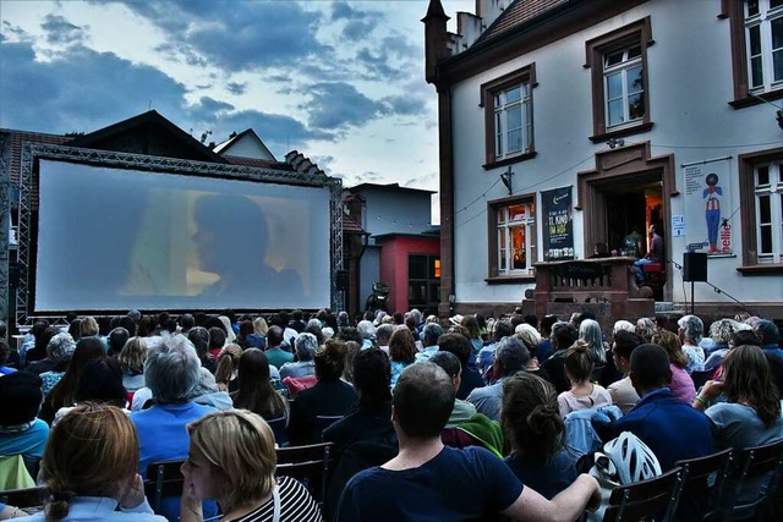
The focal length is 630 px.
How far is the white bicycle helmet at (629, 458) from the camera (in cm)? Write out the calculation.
Endpoints: (621, 432), (647, 480)
Actual size: about 19.5 cm
Size in pixels = sqrt((647 - 621)^2 + (480 - 432)^2) = 55 px
Depth = focal length * actual size / size in pixels = 630 * 19.5 / 55 = 223.4 cm
